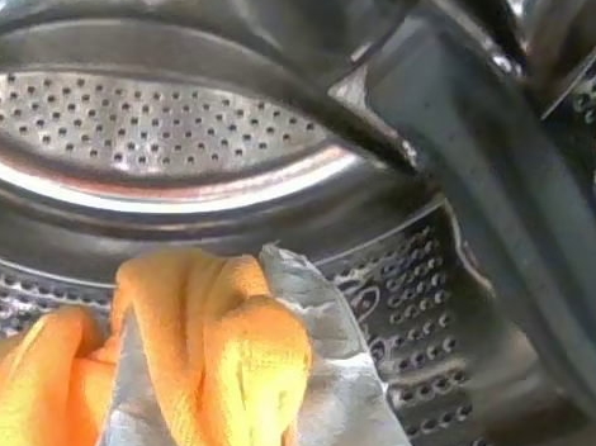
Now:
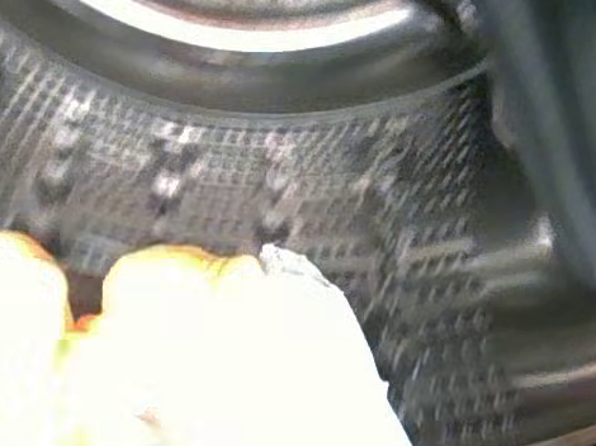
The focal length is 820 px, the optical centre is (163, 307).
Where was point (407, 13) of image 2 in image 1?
[350, 160]
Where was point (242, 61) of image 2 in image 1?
[191, 224]
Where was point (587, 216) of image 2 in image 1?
[594, 358]
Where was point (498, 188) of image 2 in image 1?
[484, 329]
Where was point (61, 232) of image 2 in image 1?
hidden
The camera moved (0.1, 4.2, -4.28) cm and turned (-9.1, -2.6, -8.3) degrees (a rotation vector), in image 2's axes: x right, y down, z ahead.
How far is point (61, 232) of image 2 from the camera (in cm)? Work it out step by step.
Match in image 1: hidden, so can't triangulate
Depth by eye: about 57.1 cm
